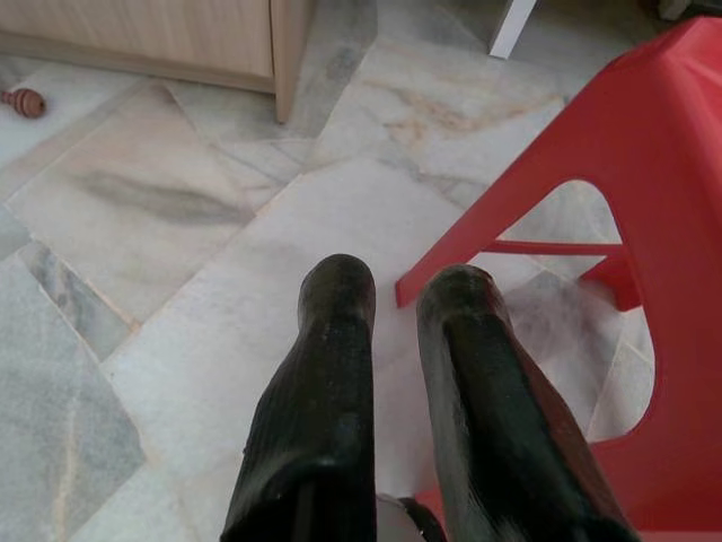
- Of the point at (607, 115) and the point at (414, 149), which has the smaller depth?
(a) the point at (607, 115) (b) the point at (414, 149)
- (a)
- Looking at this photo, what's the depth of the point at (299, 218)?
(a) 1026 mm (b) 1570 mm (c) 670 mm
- (c)
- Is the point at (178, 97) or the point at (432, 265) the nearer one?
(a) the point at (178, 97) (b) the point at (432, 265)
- (b)
